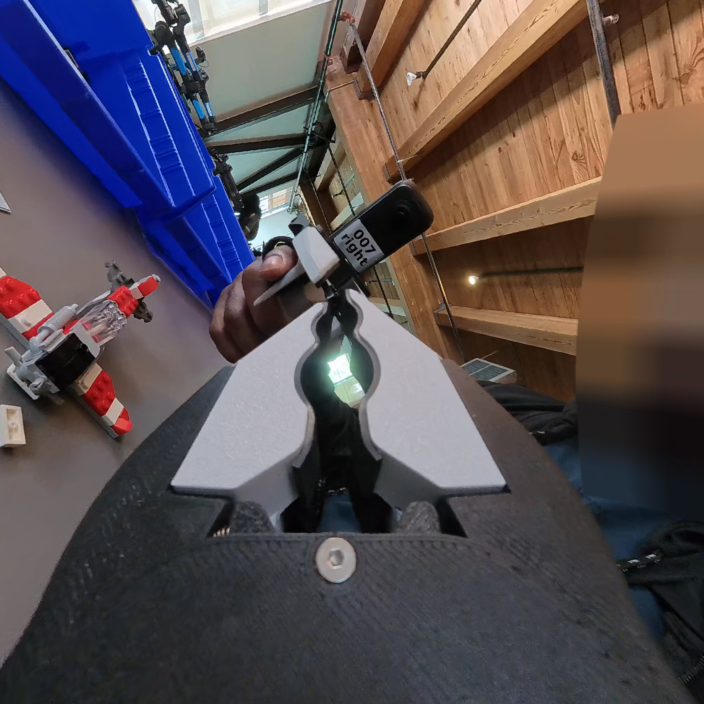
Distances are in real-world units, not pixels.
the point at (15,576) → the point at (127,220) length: 36 cm.
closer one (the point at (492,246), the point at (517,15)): The point at (517,15).
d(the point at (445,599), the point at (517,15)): 385 cm.
